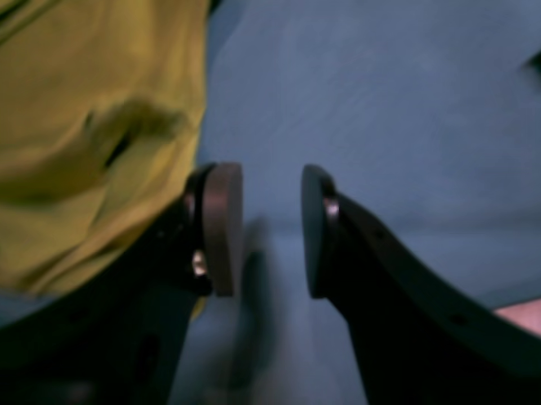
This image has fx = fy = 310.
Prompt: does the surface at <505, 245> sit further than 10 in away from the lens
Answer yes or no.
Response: no

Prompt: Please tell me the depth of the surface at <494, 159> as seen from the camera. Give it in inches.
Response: 5.4

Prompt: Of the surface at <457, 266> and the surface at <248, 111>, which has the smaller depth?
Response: surface at <457, 266>

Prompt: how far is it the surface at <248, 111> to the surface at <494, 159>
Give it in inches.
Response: 4.7

